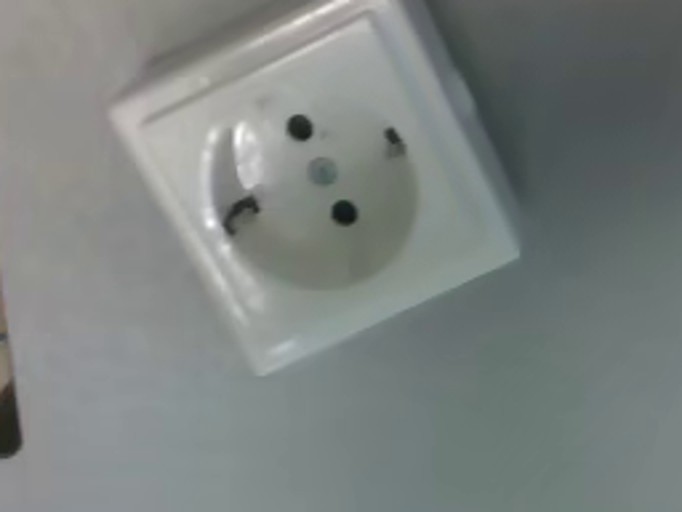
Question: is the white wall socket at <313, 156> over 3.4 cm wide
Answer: yes

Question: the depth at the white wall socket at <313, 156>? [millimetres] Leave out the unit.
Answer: 325

